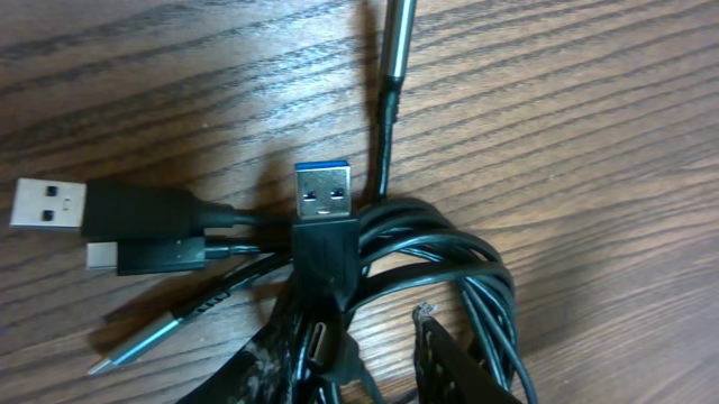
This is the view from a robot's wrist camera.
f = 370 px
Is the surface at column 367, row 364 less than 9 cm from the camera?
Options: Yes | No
No
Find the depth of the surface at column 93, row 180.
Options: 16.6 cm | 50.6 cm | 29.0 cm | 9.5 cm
9.5 cm
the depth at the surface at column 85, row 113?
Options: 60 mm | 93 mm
93 mm
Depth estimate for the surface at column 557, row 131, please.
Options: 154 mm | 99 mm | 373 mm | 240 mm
154 mm
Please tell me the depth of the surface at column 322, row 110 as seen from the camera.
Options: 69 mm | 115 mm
115 mm
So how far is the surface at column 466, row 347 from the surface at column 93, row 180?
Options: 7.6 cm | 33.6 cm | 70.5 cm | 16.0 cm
16.0 cm
